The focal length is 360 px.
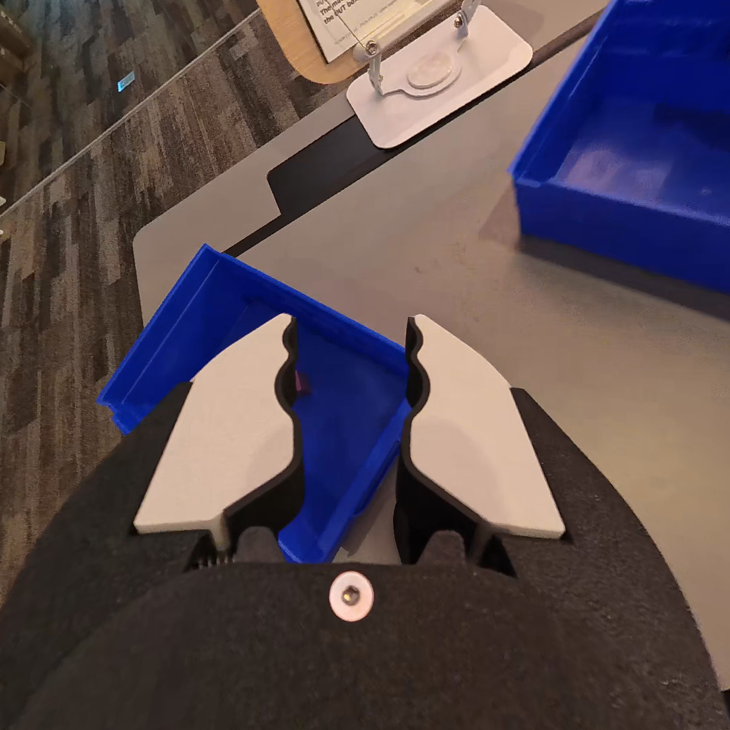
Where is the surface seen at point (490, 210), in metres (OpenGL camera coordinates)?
(0.142, 0.180, -0.408)

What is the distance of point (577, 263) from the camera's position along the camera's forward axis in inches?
14.26

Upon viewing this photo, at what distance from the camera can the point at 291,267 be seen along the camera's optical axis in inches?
19.00

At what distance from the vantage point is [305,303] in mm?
347

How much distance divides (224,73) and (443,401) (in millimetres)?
2675

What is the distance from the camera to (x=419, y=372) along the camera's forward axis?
100mm

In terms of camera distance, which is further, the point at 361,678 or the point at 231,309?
the point at 231,309

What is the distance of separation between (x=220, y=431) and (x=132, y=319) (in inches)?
75.31

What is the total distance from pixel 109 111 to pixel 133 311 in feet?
5.830

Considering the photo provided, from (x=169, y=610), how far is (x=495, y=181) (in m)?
0.476

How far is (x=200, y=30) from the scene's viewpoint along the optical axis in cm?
221.4

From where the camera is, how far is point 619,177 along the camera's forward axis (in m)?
0.365

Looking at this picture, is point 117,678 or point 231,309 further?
point 231,309

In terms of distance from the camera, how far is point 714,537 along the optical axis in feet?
0.931

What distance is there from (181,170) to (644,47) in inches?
82.70

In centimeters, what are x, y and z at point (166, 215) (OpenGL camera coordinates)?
(-34.7, 26.5, -60.6)

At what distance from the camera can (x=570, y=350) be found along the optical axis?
0.346 meters

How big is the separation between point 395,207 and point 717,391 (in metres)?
0.363

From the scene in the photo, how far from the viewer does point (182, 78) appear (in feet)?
6.954

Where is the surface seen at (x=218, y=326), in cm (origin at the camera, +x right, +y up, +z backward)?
(-19.2, 5.4, -46.7)
